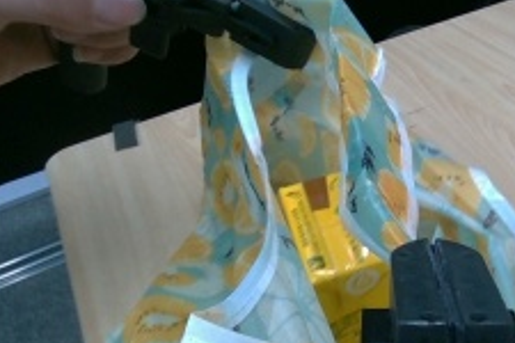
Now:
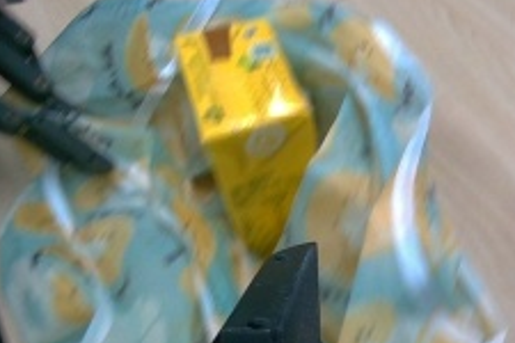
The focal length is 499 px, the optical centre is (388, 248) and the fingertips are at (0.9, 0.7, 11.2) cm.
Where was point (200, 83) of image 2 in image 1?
[304, 229]
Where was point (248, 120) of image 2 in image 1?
[349, 262]
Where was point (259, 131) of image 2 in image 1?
[358, 272]
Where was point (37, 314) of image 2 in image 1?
out of view
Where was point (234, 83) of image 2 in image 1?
[334, 228]
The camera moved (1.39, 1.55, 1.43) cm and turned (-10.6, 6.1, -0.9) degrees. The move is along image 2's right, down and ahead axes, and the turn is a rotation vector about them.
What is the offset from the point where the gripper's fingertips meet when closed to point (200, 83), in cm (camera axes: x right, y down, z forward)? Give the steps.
Same point in image 1: (304, 229)
Lens distortion: small
Without the rotation = (304, 229) rotated by (10.6, -6.1, 0.9) degrees = (246, 131)
Shift in y = 131 - 83 = 48 px
Pixels from centre = 131 - 248 = -117 px
Depth = (focal length · move down - pixels from centre · move ahead) / shift = (499 · 1.55 - (-117) · 1.43) / 48 = (773.45 - (-167.31)) / 48 = 940.76 / 48 = 19.6 cm
Right of the camera = (x - centre x) · depth / focal length = (200 - 388) · 19.6 / 499 = -7.4 cm
Down from the camera = (y - centre y) · depth / focal length = (83 - 248) · 19.6 / 499 = -6.5 cm
From the fingertips = (right, down, depth) - fingertips = (-7.4, -6.5, 19.6) - (0.9, 0.7, 11.2) = (-8.3, -7.2, 8.4) cm
Between the fingers? no
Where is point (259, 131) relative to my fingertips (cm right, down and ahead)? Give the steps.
Same point in image 1: (358, 272)
Lens distortion: small
Without the rotation = (358, 272) rotated by (10.6, -6.1, 0.9) degrees = (304, 178)
Shift in y = 178 - 131 = 47 px
Pixels from centre = 178 - 248 = -70 px
Depth = (focal length · move down - pixels from centre · move ahead) / shift = (499 · 1.55 - (-70) · 1.43) / 47 = (773.45 - (-100.1)) / 47 = 873.55 / 47 = 18.6 cm
Right of the camera = (x - centre x) · depth / focal length = (259 - 388) · 18.6 / 499 = -4.8 cm
Down from the camera = (y - centre y) · depth / focal length = (131 - 248) · 18.6 / 499 = -4.4 cm
From the fingertips = (right, down, depth) - fingertips = (-4.8, -4.4, 18.6) - (0.9, 0.7, 11.2) = (-5.7, -5.1, 7.4) cm
Between the fingers? no
